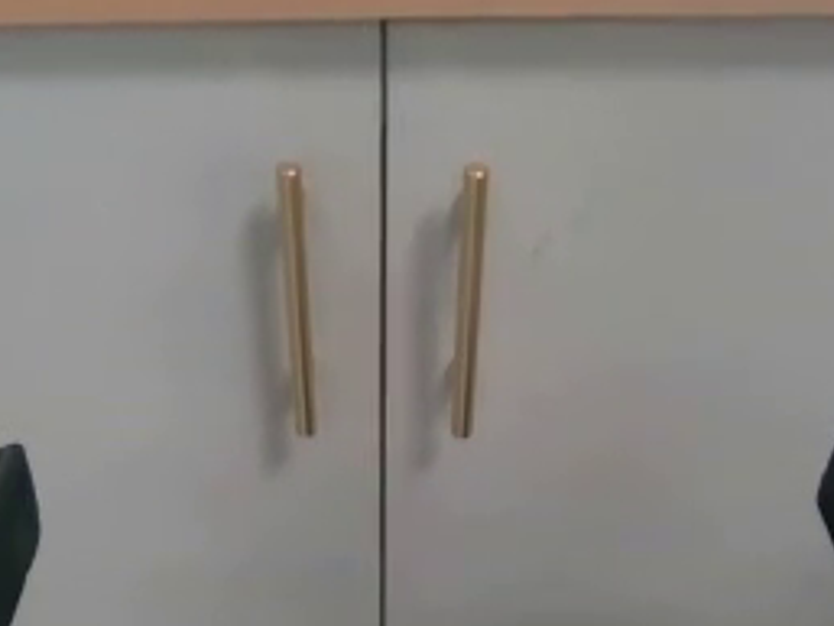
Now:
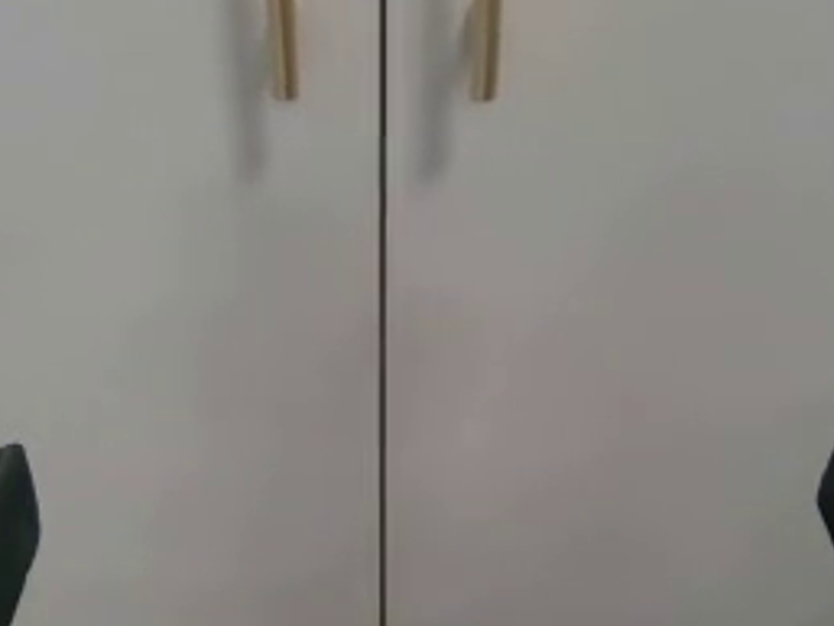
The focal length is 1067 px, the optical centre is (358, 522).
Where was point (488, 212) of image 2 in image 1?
[468, 489]
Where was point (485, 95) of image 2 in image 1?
[463, 432]
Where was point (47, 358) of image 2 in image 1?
[103, 587]
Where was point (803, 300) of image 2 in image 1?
[730, 546]
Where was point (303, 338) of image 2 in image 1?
[316, 573]
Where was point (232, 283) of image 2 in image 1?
[257, 537]
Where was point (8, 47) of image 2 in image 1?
[82, 384]
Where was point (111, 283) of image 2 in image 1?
[159, 537]
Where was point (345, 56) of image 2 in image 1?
[352, 389]
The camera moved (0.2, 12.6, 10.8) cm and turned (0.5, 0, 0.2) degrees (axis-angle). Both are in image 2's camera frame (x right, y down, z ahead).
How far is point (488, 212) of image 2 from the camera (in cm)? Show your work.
Match in image 1: (468, 489)
Lens distortion: small
With the camera's turn undone = (468, 489) rotated by (-0.5, 0, -0.2) degrees = (468, 498)
Parallax in y = 498 - 212 = 286 px
Pixels from centre = 498 - 522 = -24 px
Depth = (focal length * move down - pixels from centre * move ahead) / parallax = (1067 * 12.6 - (-24) * 10.8) / 286 = (13444.2 - (-259.2)) / 286 = 13703.4 / 286 = 47.9 cm
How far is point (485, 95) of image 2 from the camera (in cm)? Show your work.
Match in image 1: (463, 432)
Lens distortion: small
With the camera's turn undone = (463, 432) rotated by (-0.5, 0, -0.2) degrees = (463, 441)
Parallax in y = 441 - 95 = 346 px
Pixels from centre = 441 - 522 = -81 px
Depth = (focal length * move down - pixels from centre * move ahead) / parallax = (1067 * 12.6 - (-81) * 10.8) / 346 = (13444.2 - (-874.8)) / 346 = 14319 / 346 = 41.4 cm
